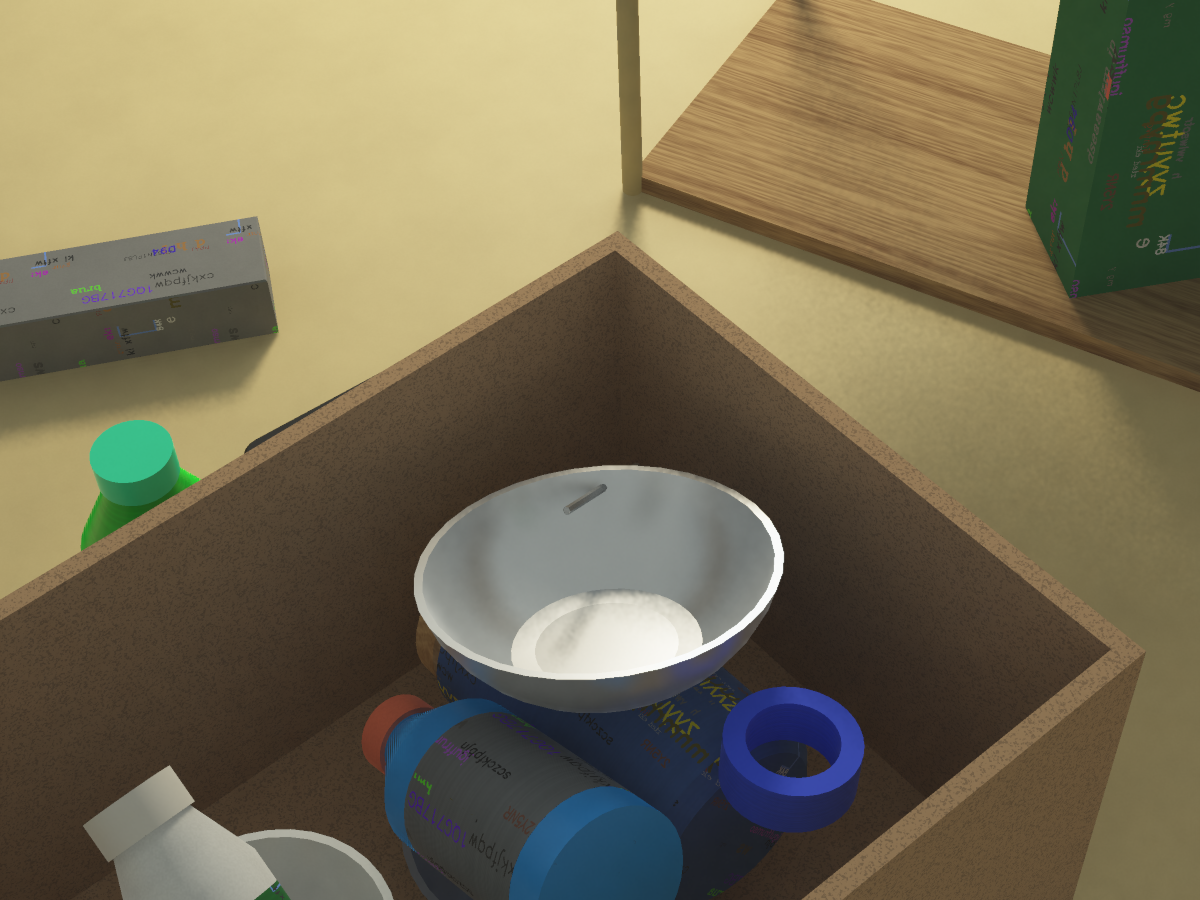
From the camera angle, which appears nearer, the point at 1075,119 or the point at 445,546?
the point at 445,546

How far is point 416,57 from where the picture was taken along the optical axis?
3.660ft

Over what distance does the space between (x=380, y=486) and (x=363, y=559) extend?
3.6 cm

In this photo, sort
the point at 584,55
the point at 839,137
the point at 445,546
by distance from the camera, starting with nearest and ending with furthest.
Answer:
the point at 445,546
the point at 839,137
the point at 584,55

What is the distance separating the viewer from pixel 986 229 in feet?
3.262

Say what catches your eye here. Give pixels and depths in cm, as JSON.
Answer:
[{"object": "bowl", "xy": [600, 586], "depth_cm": 73.8}, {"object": "bottle", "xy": [514, 807], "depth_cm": 64.7}]

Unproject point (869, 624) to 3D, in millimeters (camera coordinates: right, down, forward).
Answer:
(101, 66, 756)

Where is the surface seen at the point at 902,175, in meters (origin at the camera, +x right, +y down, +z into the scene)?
(0.154, -0.140, 1.022)

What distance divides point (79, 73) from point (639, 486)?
1.745 feet

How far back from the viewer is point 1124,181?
2.977 feet

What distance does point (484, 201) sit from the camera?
103.6 cm

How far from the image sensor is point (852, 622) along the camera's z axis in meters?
0.766

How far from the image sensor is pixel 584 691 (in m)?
0.642

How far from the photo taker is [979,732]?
2.401 feet

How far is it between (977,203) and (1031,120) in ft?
0.236

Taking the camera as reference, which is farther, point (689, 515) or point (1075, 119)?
point (1075, 119)

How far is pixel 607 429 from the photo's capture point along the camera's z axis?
0.833 meters

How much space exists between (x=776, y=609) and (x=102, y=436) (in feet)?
0.901
